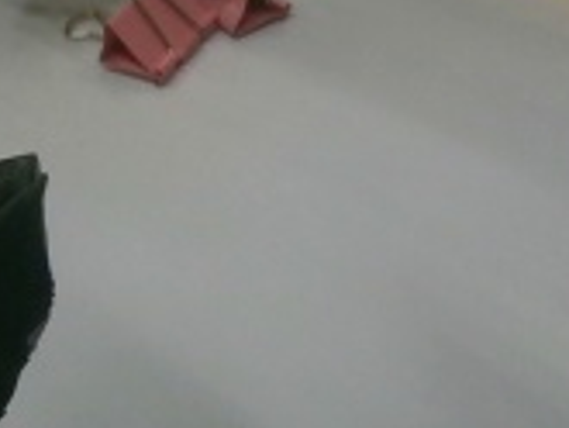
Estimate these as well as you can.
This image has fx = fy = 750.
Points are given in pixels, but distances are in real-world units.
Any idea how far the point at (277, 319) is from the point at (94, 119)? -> Close to 10.2cm.
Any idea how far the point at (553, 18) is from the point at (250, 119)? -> Close to 13.4cm.
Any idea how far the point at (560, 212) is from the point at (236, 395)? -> Close to 10.8cm.
